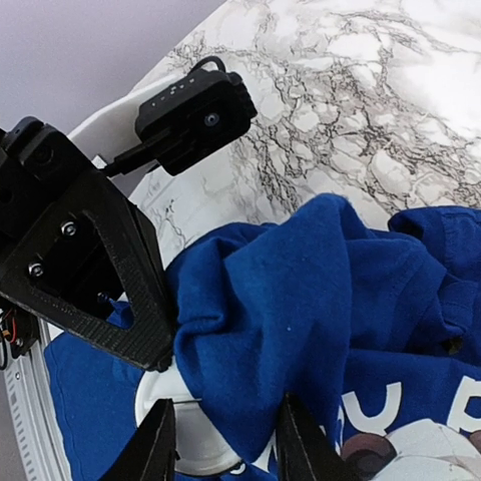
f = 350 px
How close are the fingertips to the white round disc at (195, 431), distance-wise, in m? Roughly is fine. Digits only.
0.01
